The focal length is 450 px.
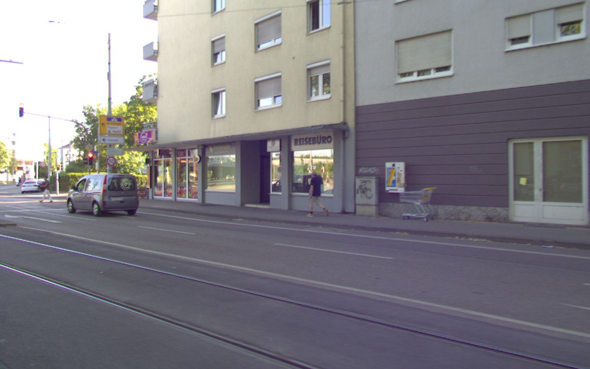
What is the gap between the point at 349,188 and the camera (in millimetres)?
16950

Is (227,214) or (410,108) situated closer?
(410,108)

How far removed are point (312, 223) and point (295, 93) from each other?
5.72 m

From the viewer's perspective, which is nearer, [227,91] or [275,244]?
[275,244]

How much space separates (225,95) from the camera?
2266 cm

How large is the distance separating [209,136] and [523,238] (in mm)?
15945

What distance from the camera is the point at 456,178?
14682 millimetres

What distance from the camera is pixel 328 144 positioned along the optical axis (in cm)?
1781

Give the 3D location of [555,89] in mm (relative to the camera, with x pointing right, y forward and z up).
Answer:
(7252, 13034, 2588)

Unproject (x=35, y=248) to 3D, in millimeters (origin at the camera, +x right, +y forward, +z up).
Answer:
(-6090, 10186, -1462)

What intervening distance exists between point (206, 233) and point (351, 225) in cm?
495

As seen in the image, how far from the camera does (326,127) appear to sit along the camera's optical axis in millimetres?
17785

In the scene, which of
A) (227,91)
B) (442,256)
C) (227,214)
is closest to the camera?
(442,256)

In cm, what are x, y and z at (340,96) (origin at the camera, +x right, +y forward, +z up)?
(172, 1714, 325)

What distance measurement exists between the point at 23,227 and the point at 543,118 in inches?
668

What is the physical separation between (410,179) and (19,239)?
12.1 m

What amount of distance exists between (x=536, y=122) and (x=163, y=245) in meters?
10.9

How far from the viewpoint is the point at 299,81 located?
61.7 ft

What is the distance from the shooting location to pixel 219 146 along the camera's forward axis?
73.6ft

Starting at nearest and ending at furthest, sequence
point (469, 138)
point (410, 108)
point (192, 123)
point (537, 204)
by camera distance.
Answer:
point (537, 204)
point (469, 138)
point (410, 108)
point (192, 123)

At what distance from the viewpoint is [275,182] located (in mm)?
20246

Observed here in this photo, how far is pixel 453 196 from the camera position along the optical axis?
1474cm
